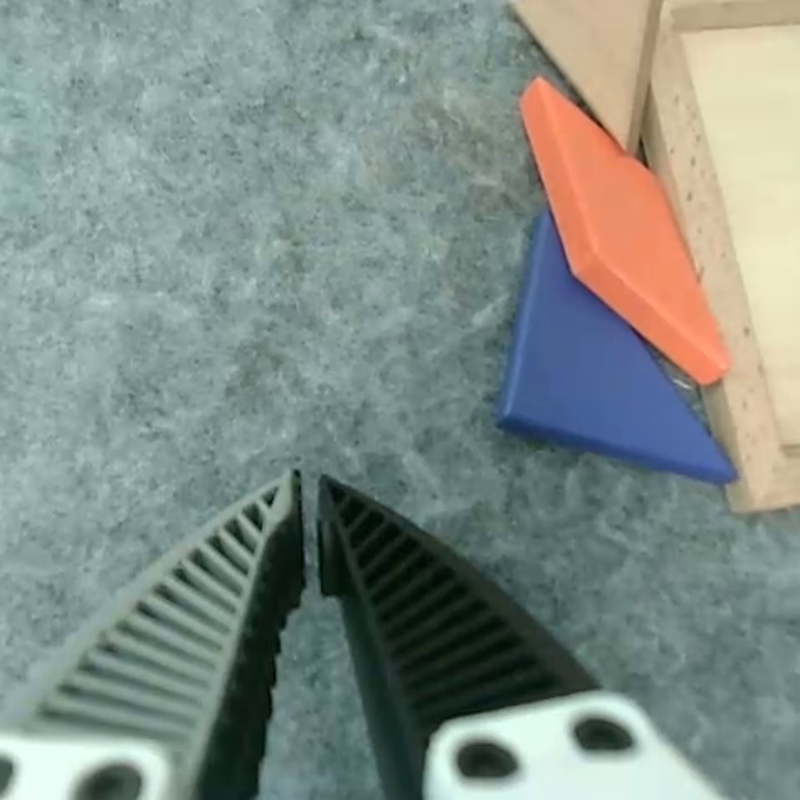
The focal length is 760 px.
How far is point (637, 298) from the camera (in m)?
0.140
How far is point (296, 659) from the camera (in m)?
0.136
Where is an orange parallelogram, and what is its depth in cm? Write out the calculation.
Position in the image: (629, 254)
Edges: (564, 96), (668, 357)
Apparent span = sqrt((668 - 564)^2 + (357 - 96)^2) = 281 px
True span ≈ 5.6 cm
Distance from the camera = focal length * true span / apparent span = 760 * 5.6 / 281 = 15.1 cm
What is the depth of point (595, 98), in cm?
15.8
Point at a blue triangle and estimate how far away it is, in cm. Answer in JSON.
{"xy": [587, 387], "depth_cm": 14.1}
